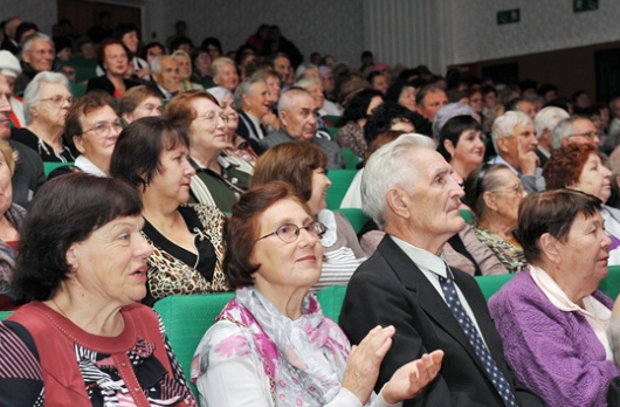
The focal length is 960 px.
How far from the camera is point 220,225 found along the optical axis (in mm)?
3031

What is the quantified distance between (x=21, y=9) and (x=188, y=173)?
1022 cm

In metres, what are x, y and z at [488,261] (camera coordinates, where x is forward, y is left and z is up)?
(3.62, -0.67, -0.22)

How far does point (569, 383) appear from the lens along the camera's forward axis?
98.8 inches

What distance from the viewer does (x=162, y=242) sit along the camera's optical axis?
2748mm

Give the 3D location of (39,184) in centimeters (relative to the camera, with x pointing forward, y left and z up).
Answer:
(357, 101, 7)

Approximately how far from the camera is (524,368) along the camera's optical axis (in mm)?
2590

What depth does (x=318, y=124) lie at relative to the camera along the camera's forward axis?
666cm

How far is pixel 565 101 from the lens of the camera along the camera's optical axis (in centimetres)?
885

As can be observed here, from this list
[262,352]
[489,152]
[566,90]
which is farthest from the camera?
[566,90]

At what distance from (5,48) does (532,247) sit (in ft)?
20.3

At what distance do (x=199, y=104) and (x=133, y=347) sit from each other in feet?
7.22

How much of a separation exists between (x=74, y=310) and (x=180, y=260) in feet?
2.81

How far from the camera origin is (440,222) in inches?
101

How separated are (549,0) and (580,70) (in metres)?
0.96

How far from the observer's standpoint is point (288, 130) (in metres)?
5.70

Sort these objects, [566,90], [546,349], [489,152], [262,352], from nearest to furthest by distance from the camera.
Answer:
[262,352] < [546,349] < [489,152] < [566,90]

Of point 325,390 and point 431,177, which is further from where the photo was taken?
point 431,177

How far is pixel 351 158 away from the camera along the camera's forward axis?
19.6ft

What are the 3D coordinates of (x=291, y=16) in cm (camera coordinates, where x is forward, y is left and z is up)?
(1378, 26, 266)

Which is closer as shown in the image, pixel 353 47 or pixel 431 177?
pixel 431 177

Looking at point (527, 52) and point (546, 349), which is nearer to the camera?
point (546, 349)

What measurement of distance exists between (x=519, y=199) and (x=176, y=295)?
1.87m
